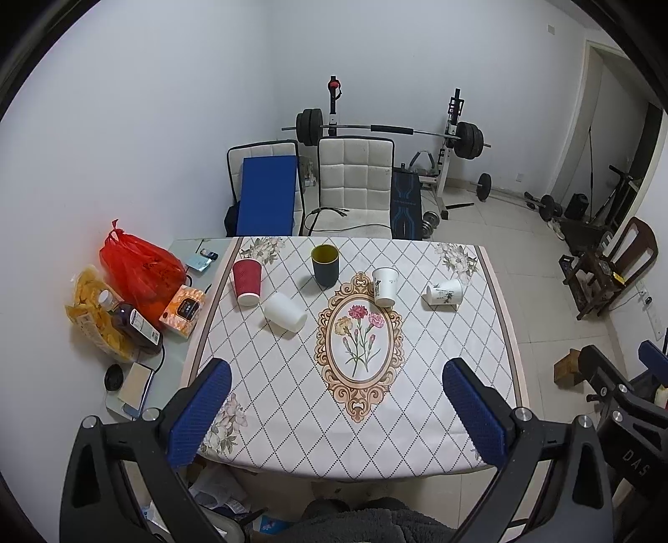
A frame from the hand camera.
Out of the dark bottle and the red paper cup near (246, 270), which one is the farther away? the red paper cup
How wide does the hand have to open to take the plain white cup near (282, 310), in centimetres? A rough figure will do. 7 centimeters
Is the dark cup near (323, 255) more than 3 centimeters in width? yes
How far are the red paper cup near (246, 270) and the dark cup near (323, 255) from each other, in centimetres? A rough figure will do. 21 centimeters
